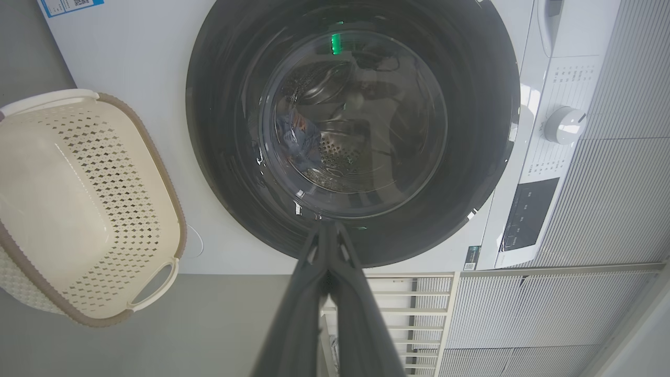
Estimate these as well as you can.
Comparing how far point (451, 284) and point (536, 178) are from the camera, the nearer is point (536, 178).
The camera depth at point (55, 206) is 0.379 metres.
Measured from the camera, point (577, 23) is 0.315 metres away.
The distance between the lens and point (451, 110) is 0.365 metres.
Taking depth into account, point (451, 110) and point (55, 206) are 0.628 metres apart.
